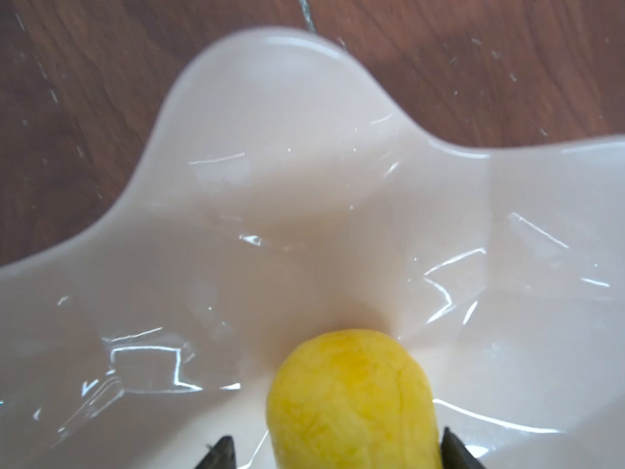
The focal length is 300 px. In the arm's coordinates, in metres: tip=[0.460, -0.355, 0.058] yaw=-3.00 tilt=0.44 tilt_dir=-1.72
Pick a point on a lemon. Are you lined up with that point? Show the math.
Lemon: pixel (353, 416)
Going straight down, the gripper lands at: (336, 450)
Gap right in the image ≈ 0.003 m
Gap up in the image ≈ 0.018 m
Image right, in the arm's axes = (cos(yaw), sin(yaw)) = (cos(-3.00), sin(-3.00)) = (-0.990, -0.141)
Image up, in the arm's axes = (-sin(yaw), cos(yaw)) = (0.141, -0.990)
Move = gap right × image right + gap up × image up = 0.003 × (-0.990, -0.141) + 0.018 × (0.141, -0.990) = (0.000, -0.018) m
New position = tip + move = (0.460, -0.355) + (0.000, -0.018) = (0.460, -0.373) m
Distance to move = √(0.000² + (-0.018)²) = 0.018 m
Lined up (within 0.02 m)? 0.018 < 0.02, so yes
